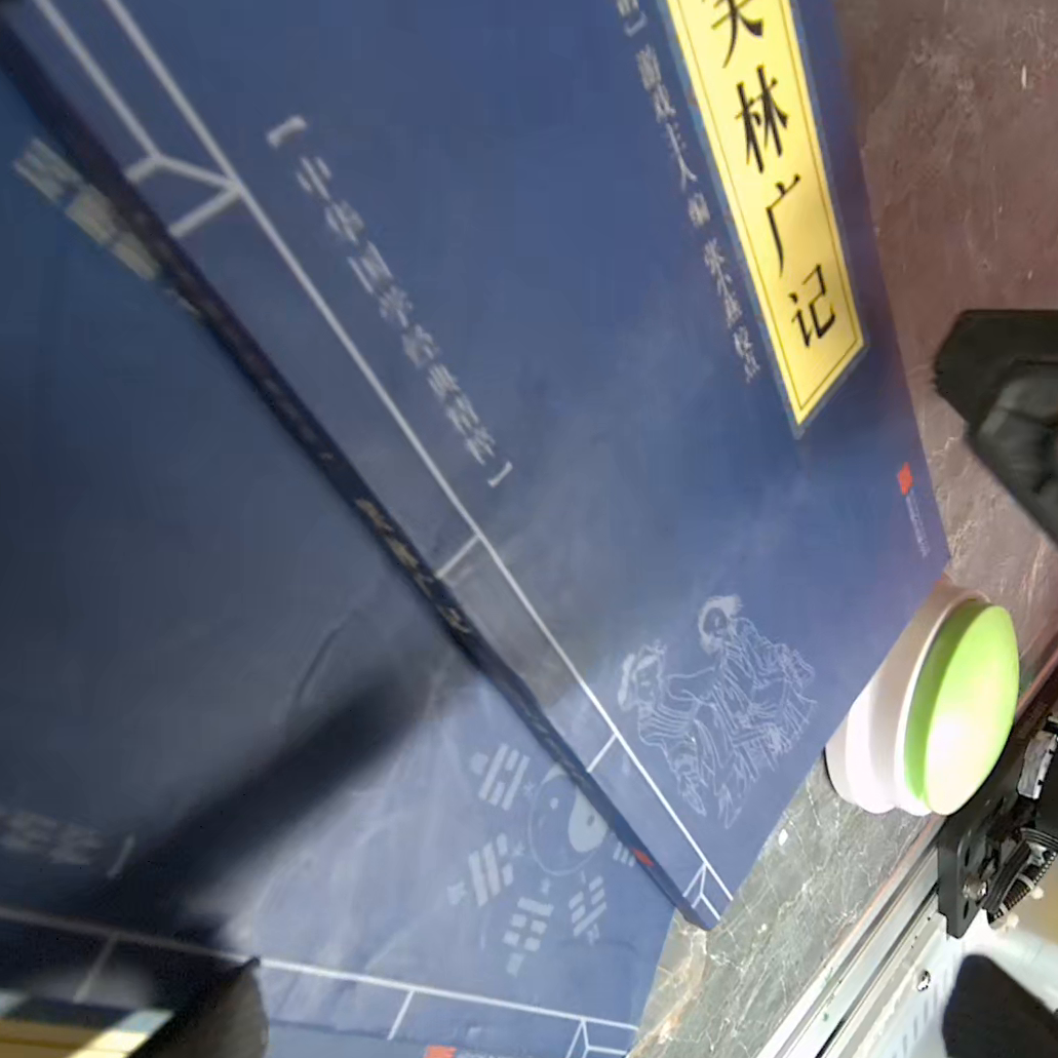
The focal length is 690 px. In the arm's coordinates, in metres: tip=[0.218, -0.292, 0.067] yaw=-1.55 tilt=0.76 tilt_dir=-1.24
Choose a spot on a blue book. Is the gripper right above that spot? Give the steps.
Blue book: at (508, 222)
Where the gripper would land: (462, 864)
Gap right in the image ≈ 0.010 m
Gap up in the image ≈ 0.099 m
Image right, in the arm's axes = (cos(yaw), sin(yaw)) = (cos(-1.55), sin(-1.55)) = (0.021, -1.000)
Image up, in the arm's axes = (-sin(yaw), cos(yaw)) = (1.000, 0.021)
Move = gap right * image right + gap up * image up = 0.010 * (0.021, -1.000) + 0.099 * (1.000, 0.021) = (0.099, -0.008) m
New position = tip + move = (0.218, -0.292) + (0.099, -0.008) = (0.317, -0.300) m
Distance to move = sqrt(0.099^2 + (-0.008)^2) = 0.099 m
Lined up (within 0.02 m)? 0.099 >= 0.02, so no
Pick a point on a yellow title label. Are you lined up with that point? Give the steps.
Yellow title label: at (769, 150)
Where the gripper would land: (462, 864)
Gap right in the image ≈ 0.070 m
Gap up in the image ≈ 0.119 m
Image right, in the arm's axes = (cos(yaw), sin(yaw)) = (cos(-1.55), sin(-1.55)) = (0.021, -1.000)
Image up, in the arm's axes = (-sin(yaw), cos(yaw)) = (1.000, 0.021)
Move = gap right * image right + gap up * image up = 0.070 * (0.021, -1.000) + 0.119 * (1.000, 0.021) = (0.120, -0.068) m
New position = tip + move = (0.218, -0.292) + (0.120, -0.068) = (0.338, -0.360) m
Distance to move = sqrt(0.120^2 + (-0.068)^2) = 0.138 m
Lined up (within 0.02 m)? 0.138 >= 0.02, so no
